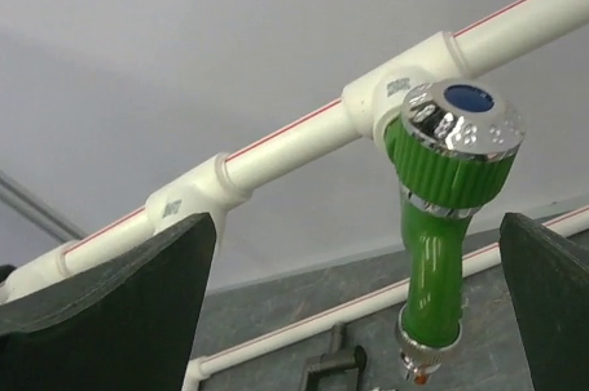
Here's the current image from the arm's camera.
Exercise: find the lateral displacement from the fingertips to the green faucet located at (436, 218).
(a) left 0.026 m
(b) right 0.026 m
b
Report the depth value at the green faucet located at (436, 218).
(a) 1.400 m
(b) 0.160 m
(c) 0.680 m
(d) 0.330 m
b
